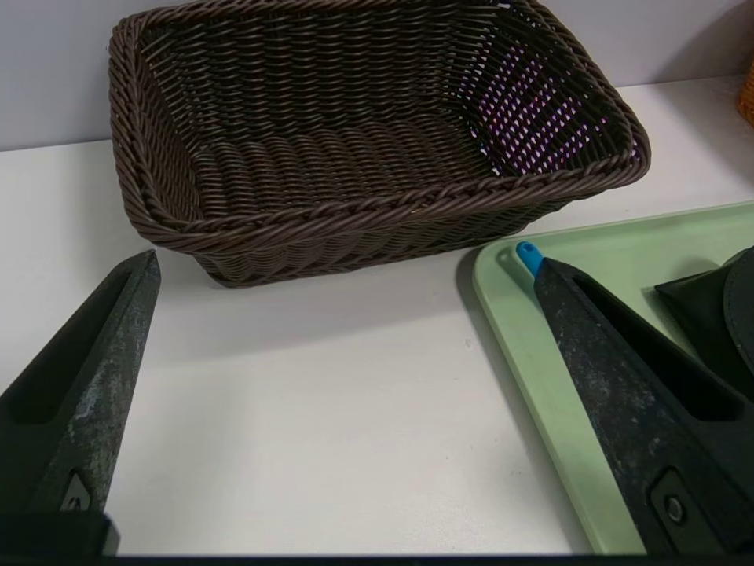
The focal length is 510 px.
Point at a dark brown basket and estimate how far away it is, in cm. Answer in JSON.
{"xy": [351, 134], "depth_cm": 41.4}
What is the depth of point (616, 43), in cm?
44.2
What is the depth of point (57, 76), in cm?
36.7
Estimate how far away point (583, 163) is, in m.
0.32
